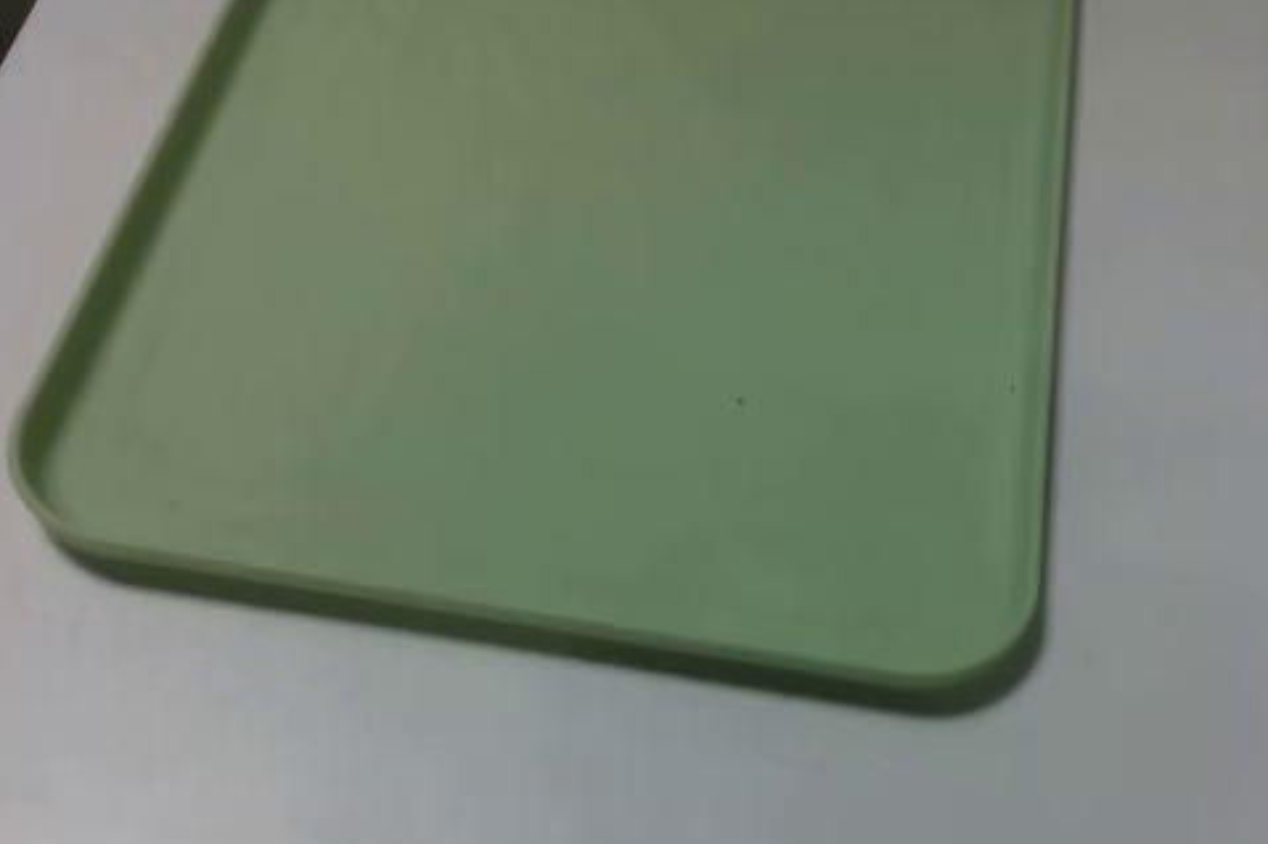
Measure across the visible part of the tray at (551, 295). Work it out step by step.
Real size ≈ 27.1 cm
Opposite edges: (96, 268), (1055, 324)
Size in pixels = √((1055 - 96)² + (324 - 268)²) = 961 px
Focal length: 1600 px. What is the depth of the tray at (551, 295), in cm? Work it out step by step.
Depth = focal length · real size / size in pixels = 1600 · 27.1 / 961 = 45.1 cm
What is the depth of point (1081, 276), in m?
0.492
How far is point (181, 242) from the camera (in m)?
0.461
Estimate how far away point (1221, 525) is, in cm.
44.5
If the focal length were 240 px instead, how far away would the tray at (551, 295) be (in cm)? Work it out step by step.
Depth = focal length · real size / size in pixels = 240 · 27.1 / 961 = 6.8 cm
